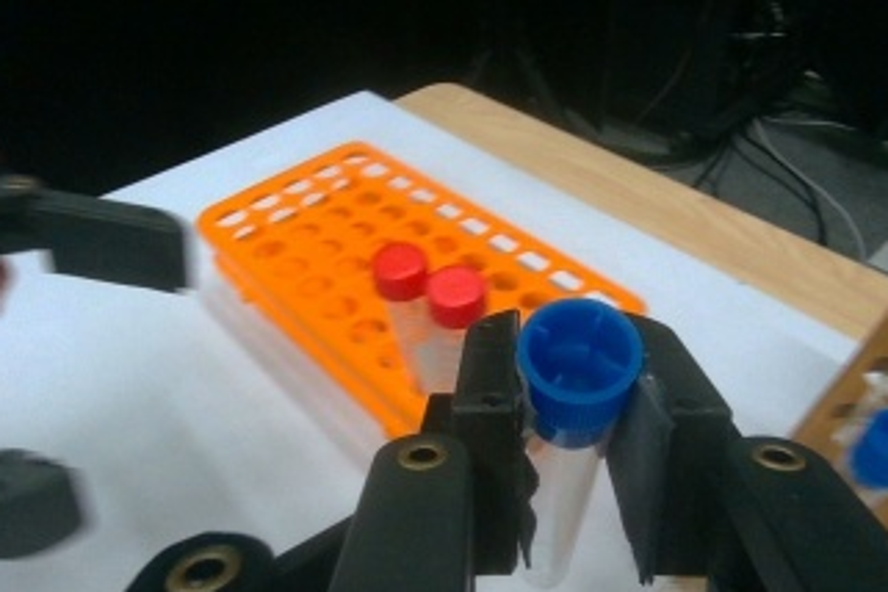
Measure the width of the red cap at (455,291) from the image. [centimetres] Leave out the unit. -> 1.8
Compare the depth of the red cap at (455,291) and the blue-capped test tube at (582,349). Which is farther? -> red cap
How much distance lies between the red cap at (455,291) and the blue-capped test tube at (582,349), point to point? [centimetres] Leave out the unit. -> 10.7
